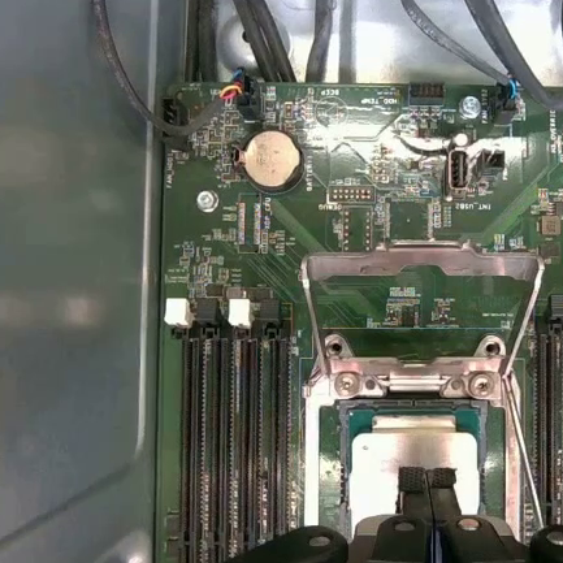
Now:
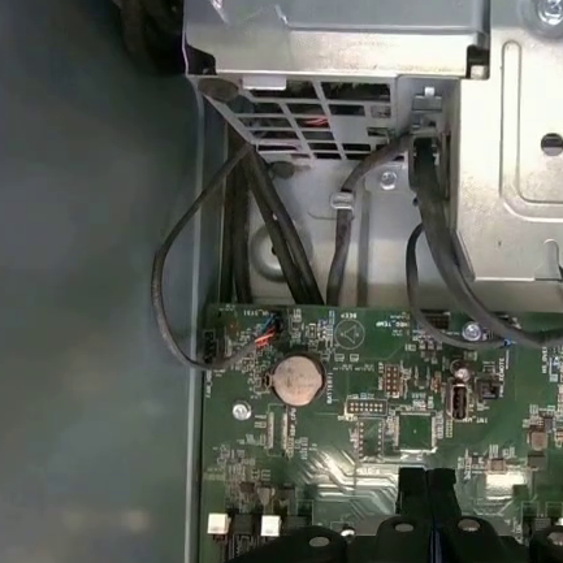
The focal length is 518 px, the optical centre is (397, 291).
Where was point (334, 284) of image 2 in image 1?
[313, 69]
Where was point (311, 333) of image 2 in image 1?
[287, 113]
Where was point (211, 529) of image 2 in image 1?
[169, 319]
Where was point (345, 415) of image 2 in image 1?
[327, 203]
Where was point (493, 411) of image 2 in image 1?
[497, 196]
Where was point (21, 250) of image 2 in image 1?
out of view
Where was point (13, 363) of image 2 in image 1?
out of view
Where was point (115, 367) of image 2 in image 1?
[39, 40]
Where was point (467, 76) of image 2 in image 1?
out of view
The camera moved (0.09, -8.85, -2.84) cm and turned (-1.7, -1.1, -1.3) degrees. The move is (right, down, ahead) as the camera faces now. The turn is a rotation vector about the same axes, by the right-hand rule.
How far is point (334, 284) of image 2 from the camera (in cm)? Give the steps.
In image 1: (313, 69)
Lens distortion: small
Without the rotation = (313, 69) rotated by (1.7, 1.1, 1.3) degrees = (327, 49)
Disparity in y = 49 - 284 = -235 px
Pixels from centre = 49 - 291 = -242 px
Depth = (focal length × move down - pixels from centre × move ahead) / disparity = (518 × (-8.85) - (-242) × (-2.84)) / (-235) = (-4584.3 - 687.28) / (-235) = -5271.58 / (-235) = 22.4 cm
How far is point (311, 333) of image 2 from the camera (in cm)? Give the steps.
In image 1: (287, 113)
Lens distortion: small
Without the rotation = (287, 113) rotated by (1.7, 1.1, 1.3) degrees = (300, 94)
Disparity in y = 94 - 333 = -239 px
Pixels from centre = 94 - 291 = -197 px
Depth = (focal length × move down - pixels from centre × move ahead) / disparity = (518 × (-8.85) - (-197) × (-2.84)) / (-239) = (-4584.3 - 559.48) / (-239) = -5143.78 / (-239) = 21.5 cm
